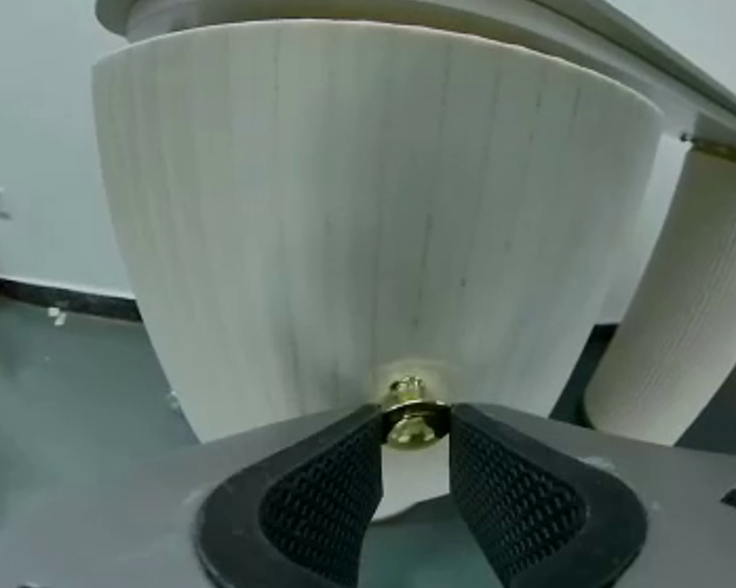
Between the spot at (644, 382) and the spot at (289, 81), the one that comes first in depth is the spot at (289, 81).
From the lens, the spot at (414, 441) is about 11.1 cm away.
The scene depth at the spot at (281, 207) is 9.8 cm.
The distance of the spot at (629, 365) from the spot at (414, 441) is about 73.0 cm.
The segment joining the spot at (644, 382) and the spot at (361, 62) has a length of 78.8 cm.
The spot at (361, 62) sits 7.5 cm from the camera.
